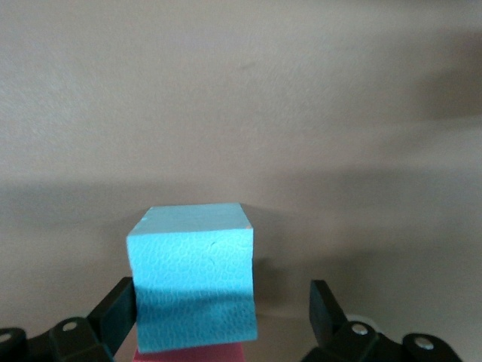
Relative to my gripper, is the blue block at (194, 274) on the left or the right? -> left
